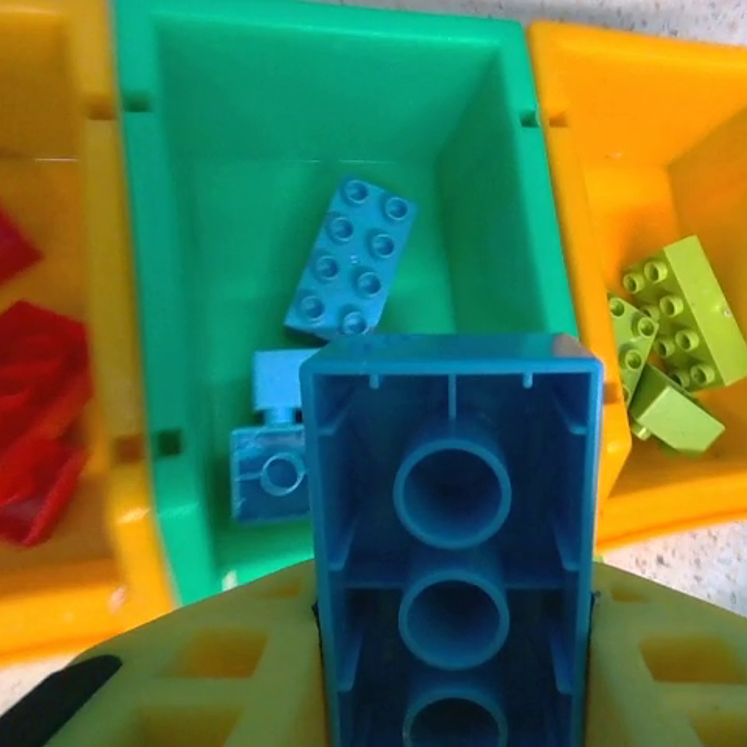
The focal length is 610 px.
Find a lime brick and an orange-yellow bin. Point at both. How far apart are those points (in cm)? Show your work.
Lime brick: at (674, 287), depth ≈ 25.4 cm
Orange-yellow bin: at (677, 139), depth ≈ 27.3 cm
Gap across the image ≈ 7.1 cm
Depth gap = 27.3 − 25.4 = 1.9 cm
Distance = √(gap across the image² + depth gap²) = √(7.1² + 1.9²) = 7.3 cm
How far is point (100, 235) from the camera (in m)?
0.150
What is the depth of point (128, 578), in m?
0.158
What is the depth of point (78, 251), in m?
0.216
